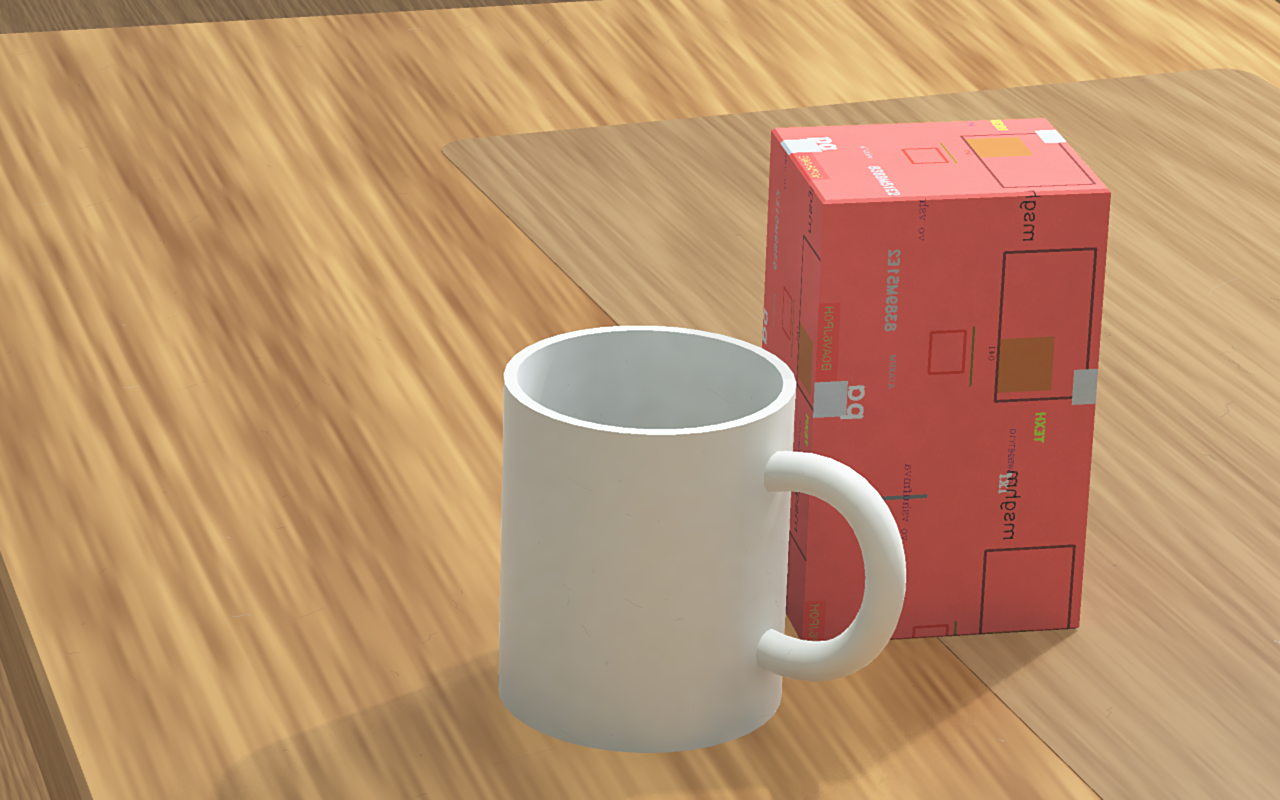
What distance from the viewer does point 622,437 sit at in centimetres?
106.3

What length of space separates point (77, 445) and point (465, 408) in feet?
0.377

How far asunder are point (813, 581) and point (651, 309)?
24.6 cm

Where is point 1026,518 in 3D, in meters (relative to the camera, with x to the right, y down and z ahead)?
(0.100, 0.031, 1.152)

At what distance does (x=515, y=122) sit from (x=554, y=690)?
1.570 ft

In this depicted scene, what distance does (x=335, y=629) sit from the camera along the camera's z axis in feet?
3.790

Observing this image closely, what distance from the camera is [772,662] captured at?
1097 mm

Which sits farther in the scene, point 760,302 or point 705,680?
point 760,302

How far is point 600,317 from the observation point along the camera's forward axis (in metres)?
1.370

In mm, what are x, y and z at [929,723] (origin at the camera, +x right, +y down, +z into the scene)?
(73, 81, 1114)

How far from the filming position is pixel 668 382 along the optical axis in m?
1.131

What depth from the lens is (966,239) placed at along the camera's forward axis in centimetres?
111.8

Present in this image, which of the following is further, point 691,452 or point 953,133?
point 953,133

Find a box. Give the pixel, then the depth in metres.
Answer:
(940, 363), 1.130 metres

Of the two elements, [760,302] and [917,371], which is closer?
[917,371]

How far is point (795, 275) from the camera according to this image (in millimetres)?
1140

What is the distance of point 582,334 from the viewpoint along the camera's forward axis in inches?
44.17

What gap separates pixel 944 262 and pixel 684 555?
0.108 m
